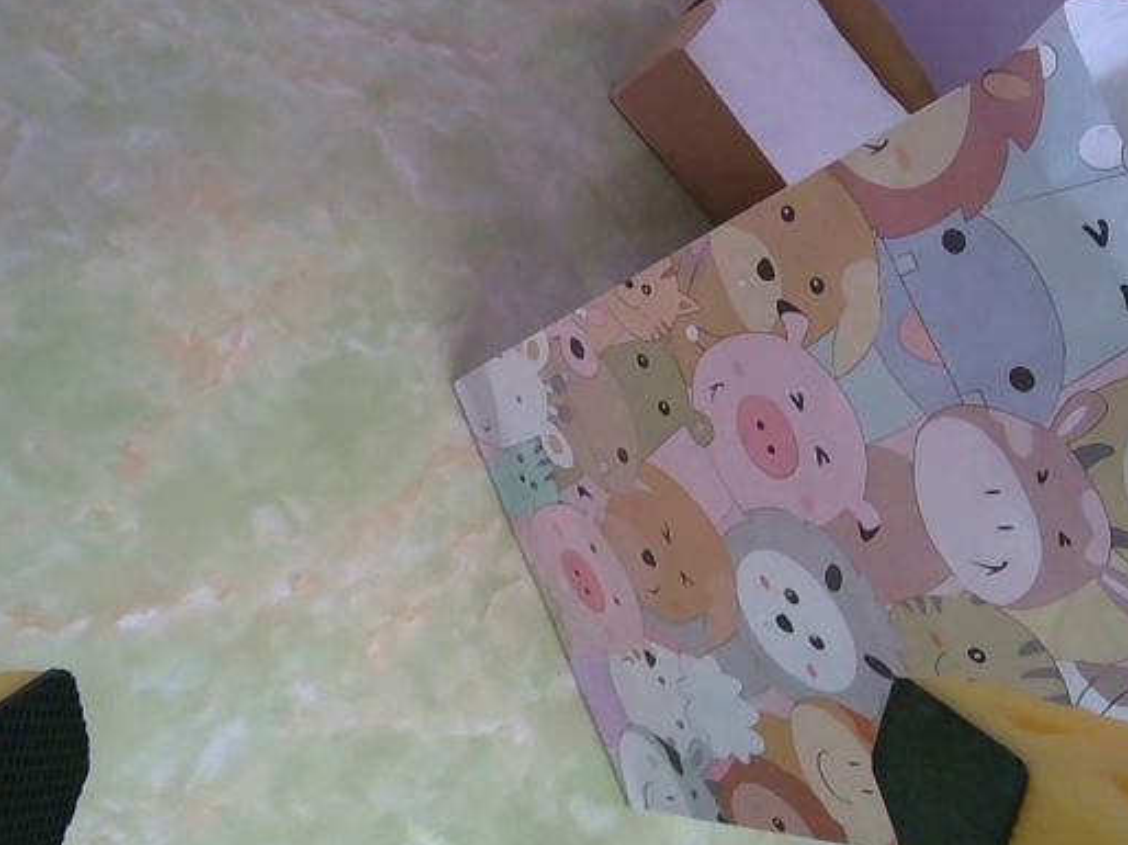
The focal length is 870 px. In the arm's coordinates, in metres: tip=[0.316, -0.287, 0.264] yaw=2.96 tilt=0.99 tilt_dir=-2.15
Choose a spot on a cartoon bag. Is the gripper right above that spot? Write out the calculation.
Cartoon bag: pixel (819, 527)
Where the gripper would land: (114, 698)
Offset right in the image ≈ 0.169 m
Offset up in the image ≈ 0.051 m
Image right, in the arm's axes = (cos(yaw), sin(yaw)) = (cos(2.96), sin(2.96)) = (-0.984, 0.181)
Image up, in the arm's axes = (-sin(yaw), cos(yaw)) = (-0.181, -0.984)
Move = offset right × image right + offset up × image up = 0.169 × (-0.984, 0.181) + 0.051 × (-0.181, -0.984) = (-0.176, -0.020) m
Goal = tip + move = (0.316, -0.287) + (-0.176, -0.020) = (0.140, -0.307) m
Distance to move = √((-0.176)² + (-0.020)²) = 0.177 m
Lined up (within 0.02 m)? 0.177 ≥ 0.02, so no
